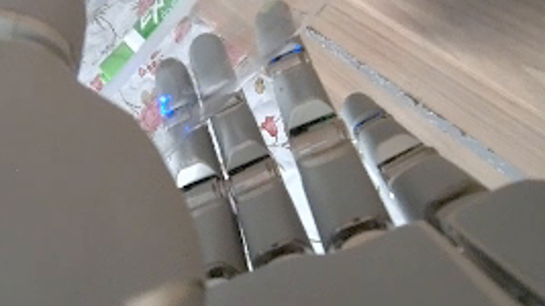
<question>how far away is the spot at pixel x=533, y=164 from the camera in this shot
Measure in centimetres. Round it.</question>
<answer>24cm</answer>
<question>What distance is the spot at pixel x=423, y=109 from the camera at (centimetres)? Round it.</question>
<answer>29cm</answer>
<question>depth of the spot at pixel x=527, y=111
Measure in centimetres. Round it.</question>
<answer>20cm</answer>
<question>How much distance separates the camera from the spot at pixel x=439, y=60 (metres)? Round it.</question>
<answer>0.22m</answer>
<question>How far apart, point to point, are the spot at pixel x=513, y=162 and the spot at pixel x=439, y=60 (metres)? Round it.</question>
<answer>0.07m</answer>
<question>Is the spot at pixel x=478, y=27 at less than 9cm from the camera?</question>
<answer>no</answer>
